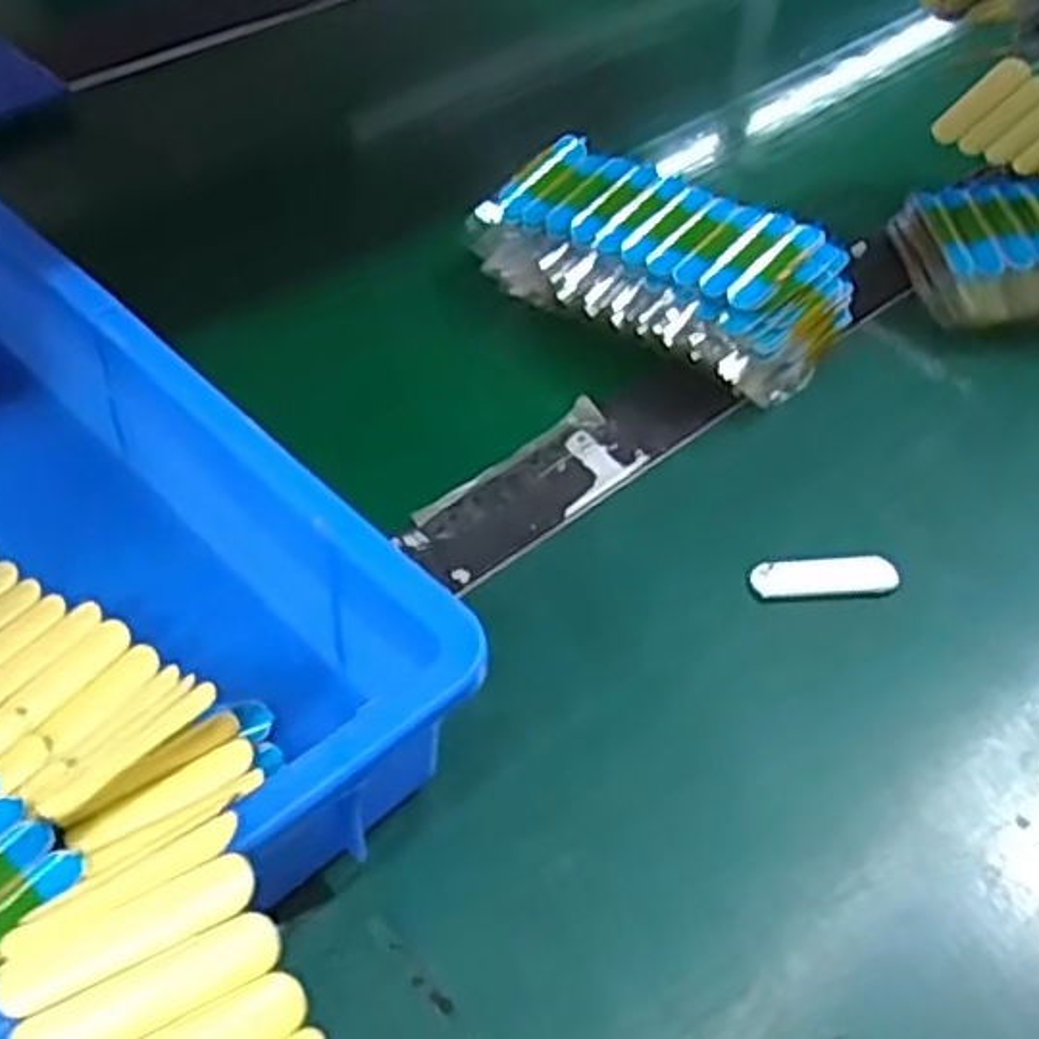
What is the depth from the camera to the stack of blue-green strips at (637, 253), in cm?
55.5
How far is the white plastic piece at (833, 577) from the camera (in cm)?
46.9
